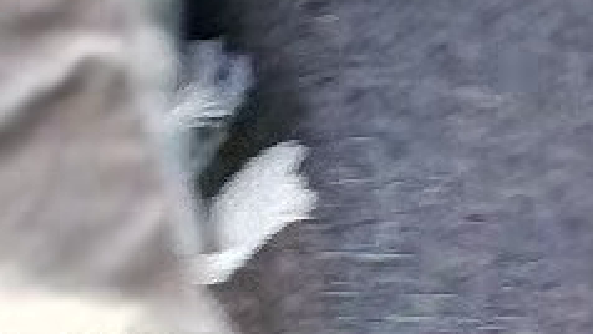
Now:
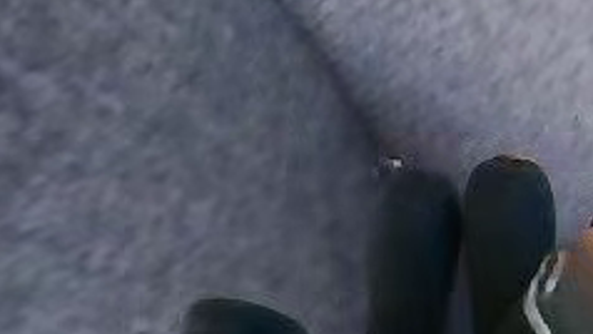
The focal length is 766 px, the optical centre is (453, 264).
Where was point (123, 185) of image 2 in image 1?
out of view
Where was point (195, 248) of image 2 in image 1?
out of view
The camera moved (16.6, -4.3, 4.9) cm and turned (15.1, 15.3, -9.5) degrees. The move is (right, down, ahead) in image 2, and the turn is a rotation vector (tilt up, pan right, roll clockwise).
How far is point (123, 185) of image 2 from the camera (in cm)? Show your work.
Match in image 1: out of view, so can't triangulate
Depth ~ 37.3 cm
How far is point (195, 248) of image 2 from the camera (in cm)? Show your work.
Match in image 1: out of view, so can't triangulate
Depth ~ 41.8 cm
